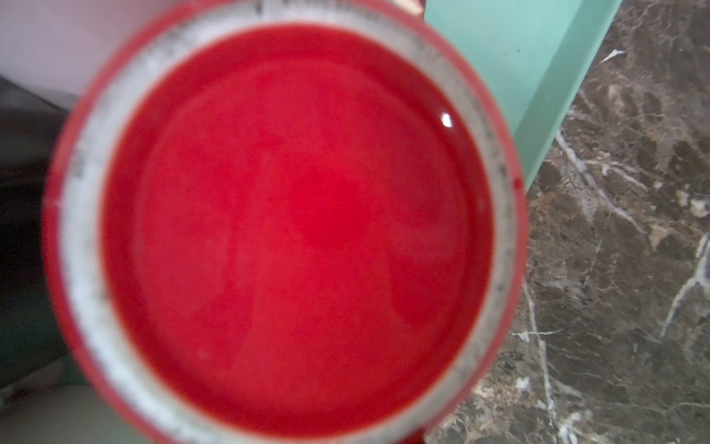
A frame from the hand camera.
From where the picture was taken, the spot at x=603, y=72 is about 6.1 inches away.
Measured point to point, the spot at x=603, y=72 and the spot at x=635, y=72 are 0.9 inches apart.
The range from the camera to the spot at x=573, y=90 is 5.1 inches.
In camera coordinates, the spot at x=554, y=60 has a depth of 5.7 inches.
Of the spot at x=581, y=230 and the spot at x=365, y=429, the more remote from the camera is the spot at x=581, y=230.
